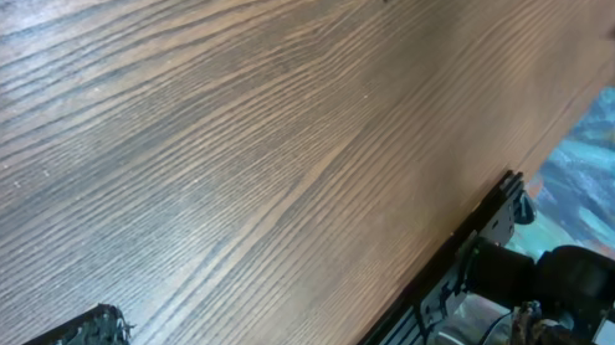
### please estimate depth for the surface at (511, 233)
~52.1 cm

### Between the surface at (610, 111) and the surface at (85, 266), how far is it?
~96.2 cm

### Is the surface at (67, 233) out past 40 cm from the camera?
no

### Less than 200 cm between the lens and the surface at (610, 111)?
yes

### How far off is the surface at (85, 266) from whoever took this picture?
~22.5 cm

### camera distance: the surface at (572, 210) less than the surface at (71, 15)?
no

